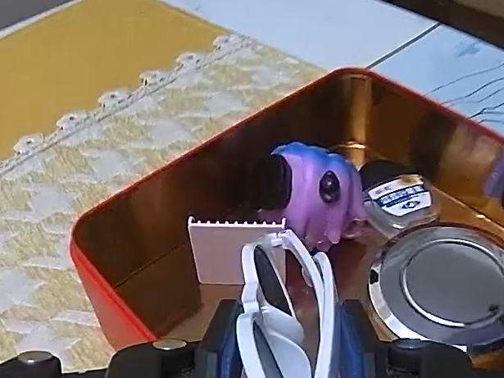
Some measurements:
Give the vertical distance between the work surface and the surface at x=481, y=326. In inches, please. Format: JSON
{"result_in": 1.3}
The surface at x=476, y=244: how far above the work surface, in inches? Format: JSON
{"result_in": 1.3}
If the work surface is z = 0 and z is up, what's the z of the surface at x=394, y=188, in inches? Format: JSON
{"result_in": 1.0}
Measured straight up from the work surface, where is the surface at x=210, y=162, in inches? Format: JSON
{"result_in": 2.0}
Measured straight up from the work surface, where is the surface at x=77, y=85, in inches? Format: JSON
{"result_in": 0.0}
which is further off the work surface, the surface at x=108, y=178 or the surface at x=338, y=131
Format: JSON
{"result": "surface at x=338, y=131"}
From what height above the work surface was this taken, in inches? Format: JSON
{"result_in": 9.4}
